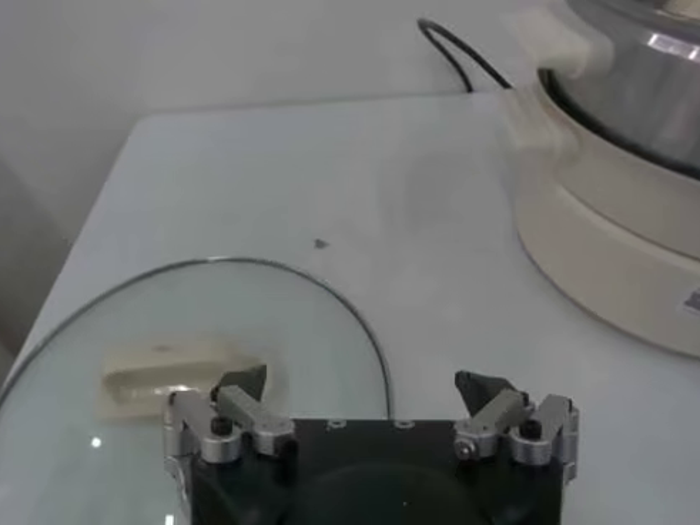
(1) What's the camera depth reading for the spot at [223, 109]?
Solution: About 64.2 centimeters.
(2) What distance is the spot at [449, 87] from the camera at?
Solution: About 65.5 centimeters.
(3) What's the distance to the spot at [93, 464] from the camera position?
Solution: About 29.8 centimeters.
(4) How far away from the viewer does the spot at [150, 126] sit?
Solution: About 61.6 centimeters.
